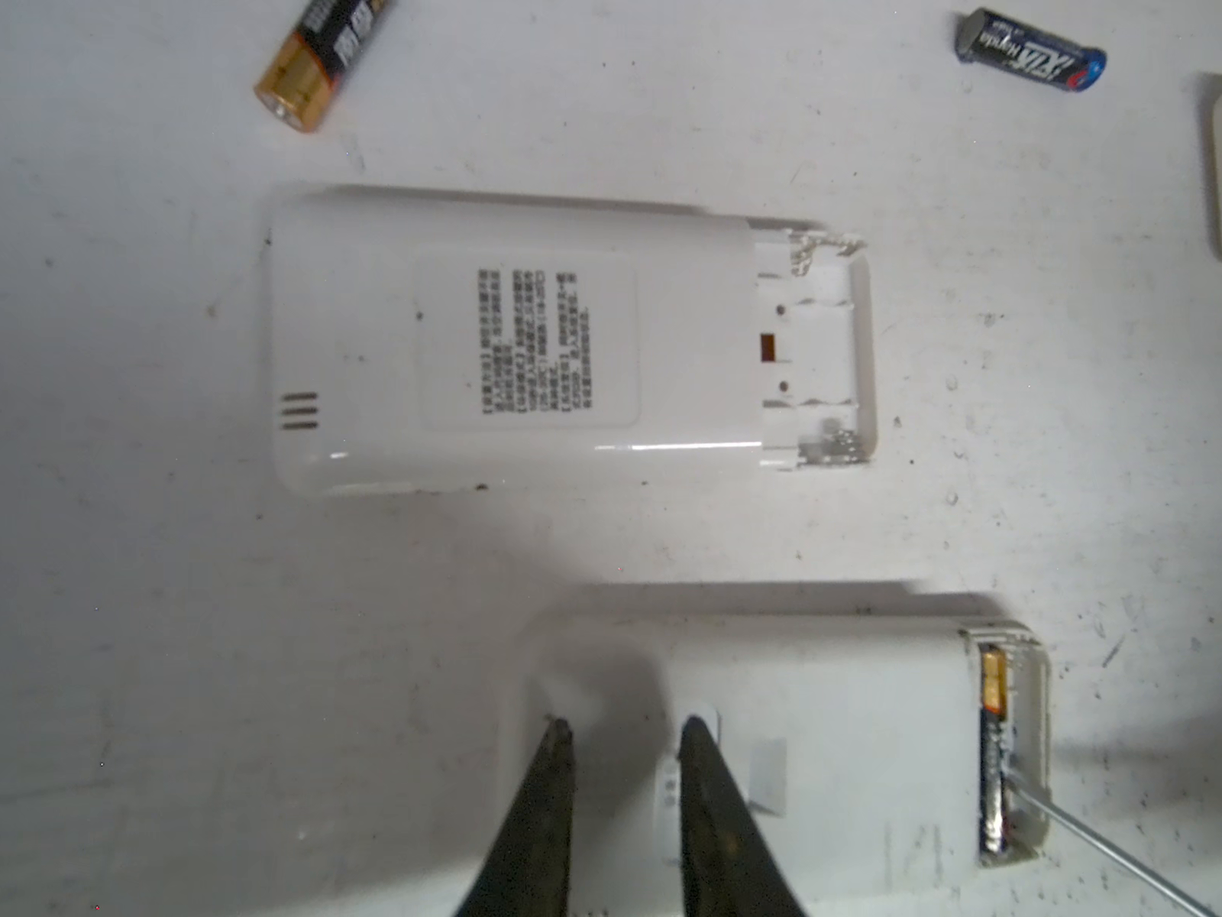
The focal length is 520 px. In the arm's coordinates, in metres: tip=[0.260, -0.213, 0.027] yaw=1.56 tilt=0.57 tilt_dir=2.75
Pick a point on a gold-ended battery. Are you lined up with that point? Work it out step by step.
Gold-ended battery: pixel (315, 63)
Going straight down, the gripper lands at: (613, 732)
Offset right in the image: about -0.057 m
Offset up in the image: about 0.121 m
Image right, in the arm's axes = (cos(yaw), sin(yaw)) = (cos(1.56), sin(1.56)) = (0.011, 1.000)
Image up, in the arm's axes = (-sin(yaw), cos(yaw)) = (-1.000, 0.011)
Move = offset right * image right + offset up * image up = -0.057 * (0.011, 1.000) + 0.121 * (-1.000, 0.011) = (-0.122, -0.056) m
New position = tip + move = (0.260, -0.213) + (-0.122, -0.056) = (0.138, -0.269) m
Distance to move = sqrt((-0.122)^2 + (-0.056)^2) = 0.134 m
Lined up (within 0.02 m)? 0.134 >= 0.02, so no
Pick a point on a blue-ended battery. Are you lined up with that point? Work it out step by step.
Blue-ended battery: pixel (1029, 52)
Going straight down, the gripper lands at: (613, 732)
Offset right in the image: about 0.116 m
Offset up in the image: about 0.153 m
Image right, in the arm's axes = (cos(yaw), sin(yaw)) = (cos(1.56), sin(1.56)) = (0.011, 1.000)
Image up, in the arm's axes = (-sin(yaw), cos(yaw)) = (-1.000, 0.011)
Move = offset right * image right + offset up * image up = 0.116 * (0.011, 1.000) + 0.153 * (-1.000, 0.011) = (-0.152, 0.118) m
New position = tip + move = (0.260, -0.213) + (-0.152, 0.118) = (0.108, -0.095) m
Distance to move = sqrt((-0.152)^2 + 0.118^2) = 0.192 m
Lined up (within 0.02 m)? 0.192 >= 0.02, so no
